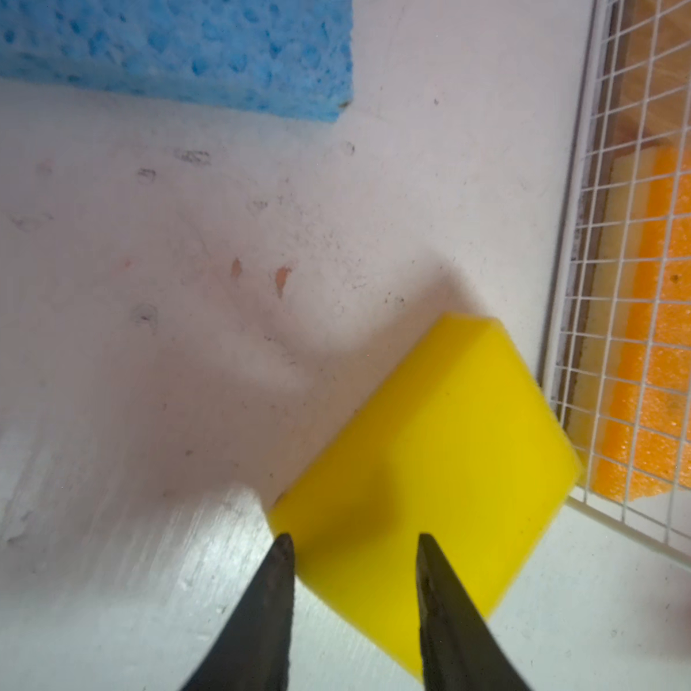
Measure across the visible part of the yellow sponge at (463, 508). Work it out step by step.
Real size ≈ 6.8 cm
Endpoints: (357, 413), (523, 562)
Size in the image = √((523 − 357)² + (562 − 413)²) = 223 px
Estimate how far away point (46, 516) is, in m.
0.09
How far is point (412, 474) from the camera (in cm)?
10.3
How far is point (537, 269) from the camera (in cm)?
15.2
